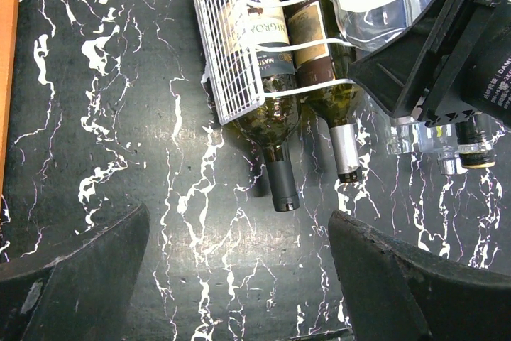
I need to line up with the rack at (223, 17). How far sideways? 15 mm to the left, more or less.
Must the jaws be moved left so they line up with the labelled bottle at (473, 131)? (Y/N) N
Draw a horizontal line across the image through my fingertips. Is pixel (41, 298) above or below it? Pixel (41, 298) appears below the fingertips in the image.
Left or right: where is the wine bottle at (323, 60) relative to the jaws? Right, as far as I can tell.
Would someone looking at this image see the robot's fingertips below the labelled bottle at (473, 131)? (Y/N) Y.
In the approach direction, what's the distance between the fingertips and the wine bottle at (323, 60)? I'd say 227 mm.
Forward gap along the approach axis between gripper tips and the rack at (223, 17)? Approx. 221 mm.
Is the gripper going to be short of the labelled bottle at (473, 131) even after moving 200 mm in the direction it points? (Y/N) N
